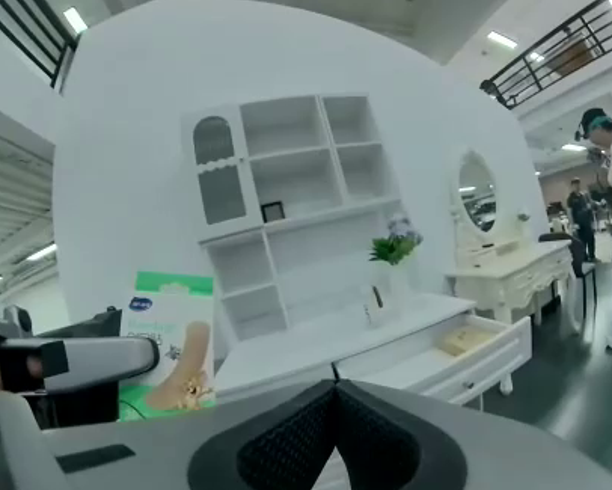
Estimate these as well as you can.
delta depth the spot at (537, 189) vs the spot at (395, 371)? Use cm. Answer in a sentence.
The spot at (537, 189) is farther by 87 cm.

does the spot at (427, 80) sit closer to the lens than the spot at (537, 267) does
no

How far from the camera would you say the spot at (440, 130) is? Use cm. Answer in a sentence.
The camera is 143 cm from the spot at (440, 130).

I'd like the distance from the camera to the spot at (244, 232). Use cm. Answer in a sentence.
I'd estimate 102 cm.

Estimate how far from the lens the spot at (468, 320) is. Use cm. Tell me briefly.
Around 71 cm.

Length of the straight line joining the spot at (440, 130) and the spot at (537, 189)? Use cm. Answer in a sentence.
The distance is about 126 cm.

